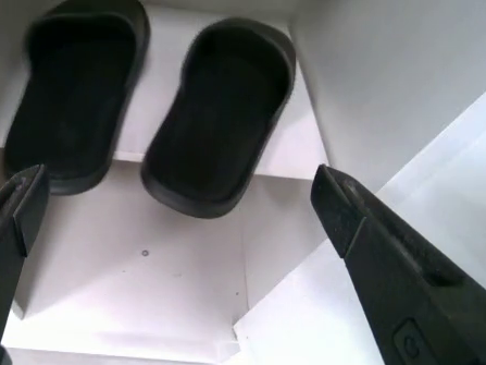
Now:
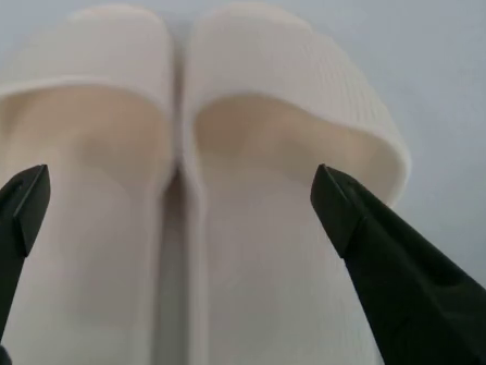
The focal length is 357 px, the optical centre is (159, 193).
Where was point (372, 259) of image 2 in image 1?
on the gripper
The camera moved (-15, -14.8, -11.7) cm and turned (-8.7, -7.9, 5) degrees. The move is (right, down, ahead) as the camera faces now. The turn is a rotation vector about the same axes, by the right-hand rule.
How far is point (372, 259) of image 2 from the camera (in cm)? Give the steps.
Match in image 1: it moves with the camera, so can't triangulate
Estimated depth ≈ 9.7 cm
